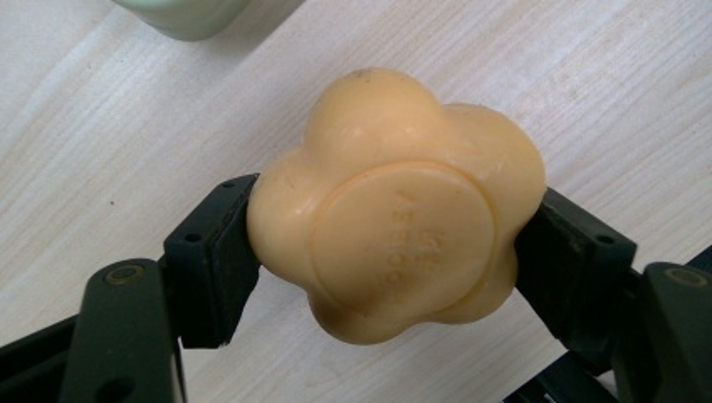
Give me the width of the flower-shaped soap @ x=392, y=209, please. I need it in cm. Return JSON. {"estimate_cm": 6.2}
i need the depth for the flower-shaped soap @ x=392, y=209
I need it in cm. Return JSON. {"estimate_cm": 7.2}
